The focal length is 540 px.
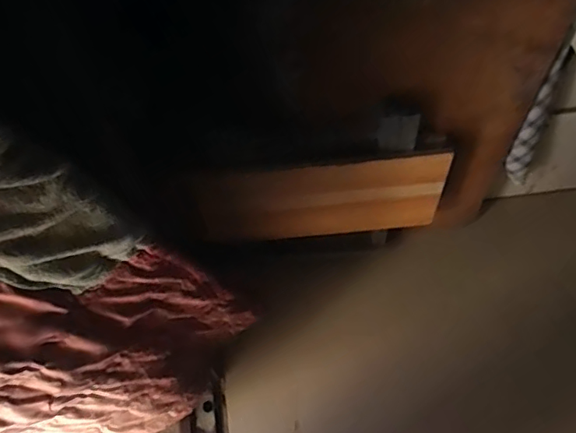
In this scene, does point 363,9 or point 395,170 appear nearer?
point 363,9

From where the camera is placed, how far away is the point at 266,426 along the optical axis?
140.7 centimetres

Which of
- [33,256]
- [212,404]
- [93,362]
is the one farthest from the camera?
[212,404]

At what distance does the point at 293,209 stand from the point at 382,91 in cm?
36.5

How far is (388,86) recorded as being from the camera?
110.7 cm

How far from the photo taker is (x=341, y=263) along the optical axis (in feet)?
5.11

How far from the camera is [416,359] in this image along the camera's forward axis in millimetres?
1452

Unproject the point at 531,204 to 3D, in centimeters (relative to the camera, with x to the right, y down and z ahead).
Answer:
(74.4, -3.7, 166.7)

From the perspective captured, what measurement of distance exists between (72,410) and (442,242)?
3.521 feet

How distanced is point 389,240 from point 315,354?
15.15 inches

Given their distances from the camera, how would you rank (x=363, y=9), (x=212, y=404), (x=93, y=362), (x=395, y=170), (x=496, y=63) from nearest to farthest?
(x=93, y=362) < (x=363, y=9) < (x=496, y=63) < (x=395, y=170) < (x=212, y=404)

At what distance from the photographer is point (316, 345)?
4.854 ft

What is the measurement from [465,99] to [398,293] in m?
0.59

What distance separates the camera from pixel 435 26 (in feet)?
3.31

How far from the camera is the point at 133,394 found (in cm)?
92.7

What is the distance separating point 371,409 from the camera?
1399 mm

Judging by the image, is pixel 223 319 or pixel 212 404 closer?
pixel 223 319

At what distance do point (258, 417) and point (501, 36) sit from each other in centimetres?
106.2

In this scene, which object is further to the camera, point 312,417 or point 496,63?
point 312,417

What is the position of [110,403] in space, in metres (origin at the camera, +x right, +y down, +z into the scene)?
(-0.295, 0.312, 0.908)

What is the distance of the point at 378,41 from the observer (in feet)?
3.40

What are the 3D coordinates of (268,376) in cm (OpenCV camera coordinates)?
(-5.3, 42.8, 145.8)

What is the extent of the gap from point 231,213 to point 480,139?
0.61 meters
